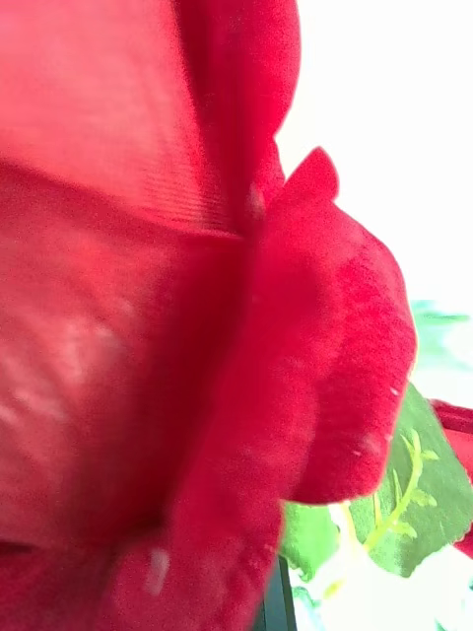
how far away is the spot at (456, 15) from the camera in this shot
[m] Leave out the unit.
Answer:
0.269
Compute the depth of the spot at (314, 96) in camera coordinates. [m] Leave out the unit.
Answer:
0.243
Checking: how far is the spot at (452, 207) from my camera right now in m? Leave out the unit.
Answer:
0.278
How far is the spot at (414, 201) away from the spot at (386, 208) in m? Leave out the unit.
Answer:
0.023
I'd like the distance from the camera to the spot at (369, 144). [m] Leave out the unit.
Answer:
0.255
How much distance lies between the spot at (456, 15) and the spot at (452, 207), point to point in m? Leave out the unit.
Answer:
0.133
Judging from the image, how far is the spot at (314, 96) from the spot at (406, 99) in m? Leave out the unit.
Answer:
0.070
